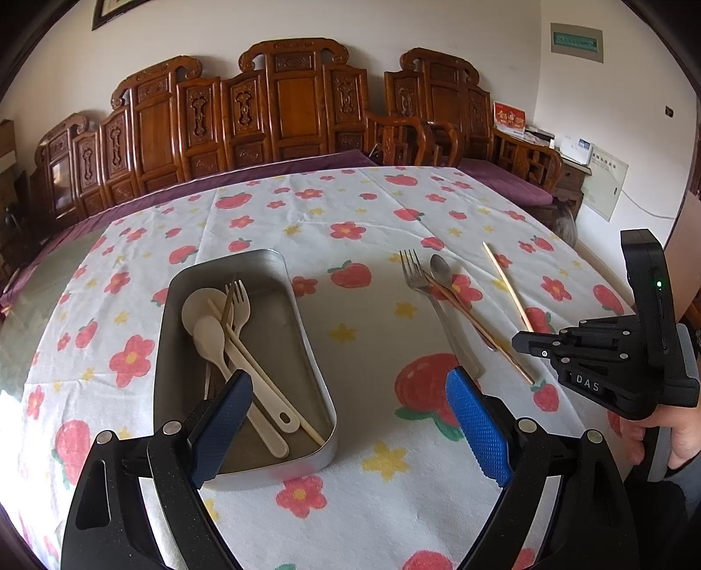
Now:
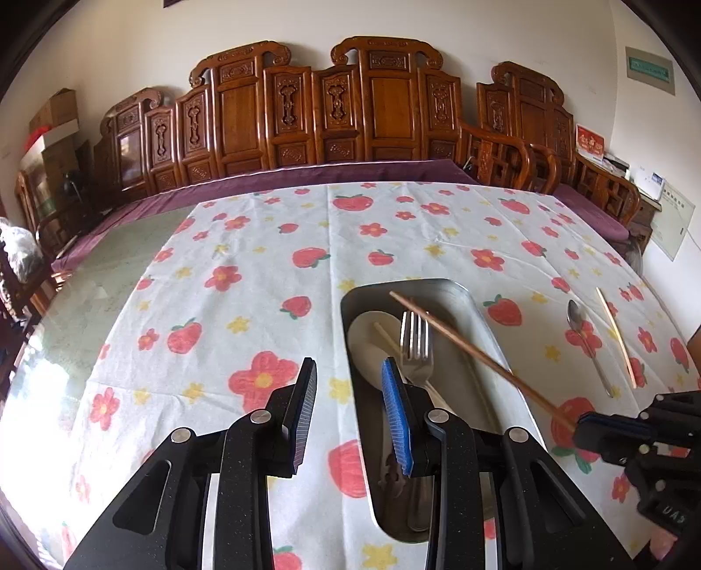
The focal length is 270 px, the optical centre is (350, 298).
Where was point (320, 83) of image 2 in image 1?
[229, 92]
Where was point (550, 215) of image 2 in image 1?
[442, 184]
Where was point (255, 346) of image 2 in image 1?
[129, 333]
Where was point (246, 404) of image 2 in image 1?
[118, 378]
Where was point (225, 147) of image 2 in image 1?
[144, 165]
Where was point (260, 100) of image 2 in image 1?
[174, 115]
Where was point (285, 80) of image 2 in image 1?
[197, 92]
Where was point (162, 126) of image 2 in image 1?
[88, 150]
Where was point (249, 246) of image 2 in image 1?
[140, 253]
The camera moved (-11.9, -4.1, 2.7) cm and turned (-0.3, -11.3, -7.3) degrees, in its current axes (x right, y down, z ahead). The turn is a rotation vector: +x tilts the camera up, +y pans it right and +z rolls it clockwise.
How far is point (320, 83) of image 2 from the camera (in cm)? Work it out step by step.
In image 1: (229, 92)
Lens distortion: too large to triangulate
Estimated depth ≈ 92.3 cm
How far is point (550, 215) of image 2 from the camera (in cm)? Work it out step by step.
In image 1: (442, 184)
Lens distortion: too large to triangulate
Estimated depth ≈ 49.8 cm
